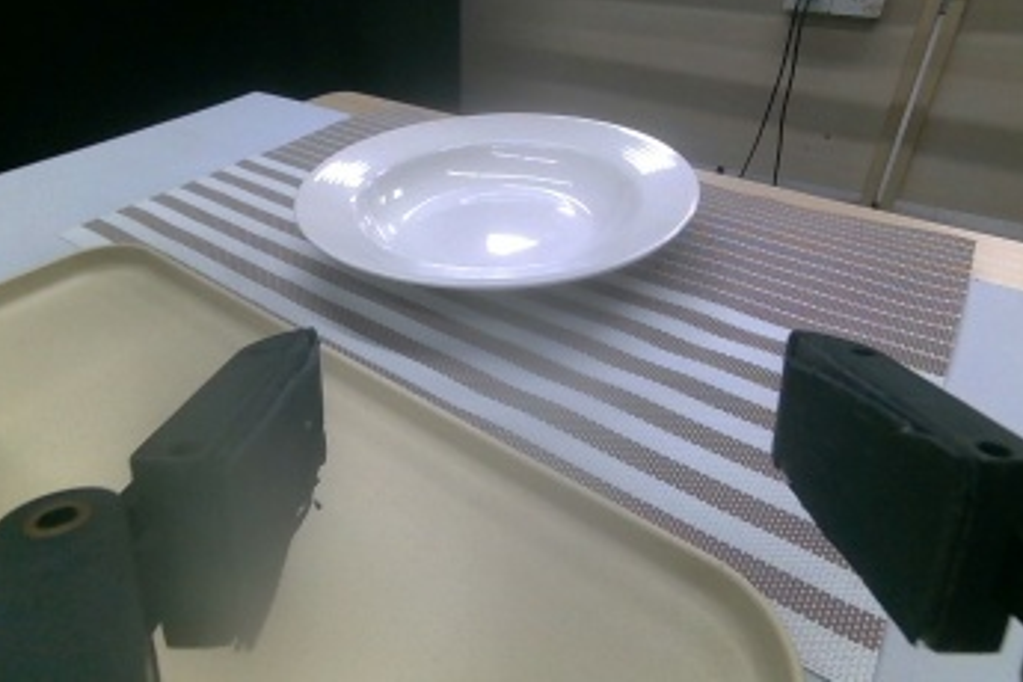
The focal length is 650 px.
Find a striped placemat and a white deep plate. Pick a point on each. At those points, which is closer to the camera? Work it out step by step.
Striped placemat: at (612, 369), depth ~ 26.9 cm
White deep plate: at (499, 200), depth ~ 38.6 cm
Compare the depths: 26.9 < 38.6
Closer: striped placemat
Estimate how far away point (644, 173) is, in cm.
35.7
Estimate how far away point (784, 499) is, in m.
0.213
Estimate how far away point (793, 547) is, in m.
0.199
